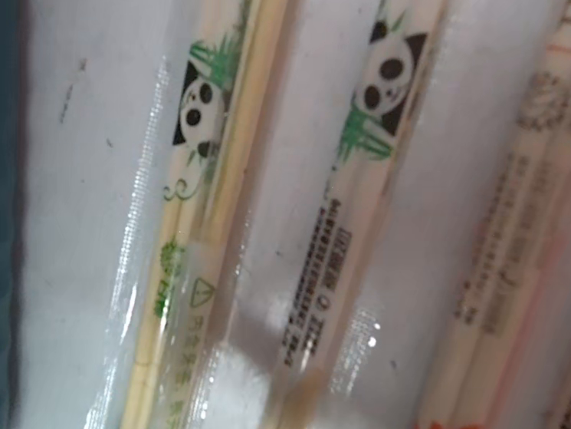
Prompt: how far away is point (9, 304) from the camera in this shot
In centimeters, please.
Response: Maybe 14.9 centimeters.

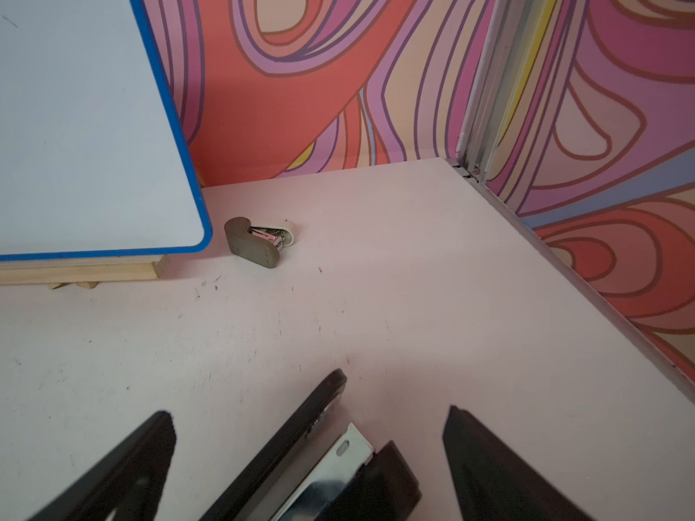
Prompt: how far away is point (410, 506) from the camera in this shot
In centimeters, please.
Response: Maybe 14.0 centimeters.

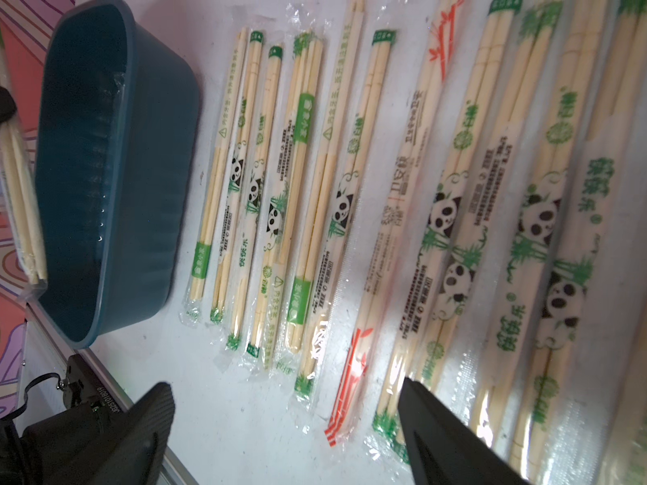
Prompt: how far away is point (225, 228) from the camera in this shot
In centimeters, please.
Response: Maybe 20.7 centimeters.

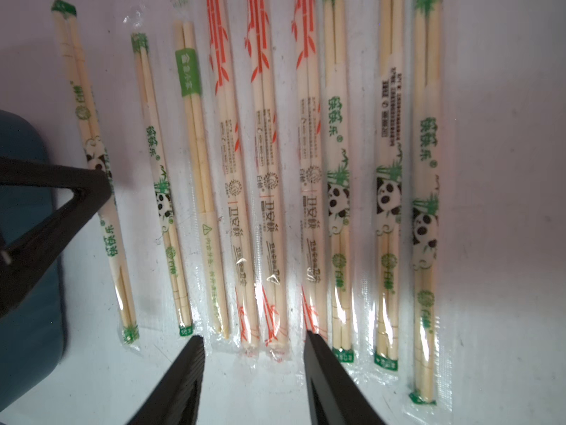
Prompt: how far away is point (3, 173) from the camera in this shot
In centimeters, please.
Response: Maybe 9.7 centimeters.

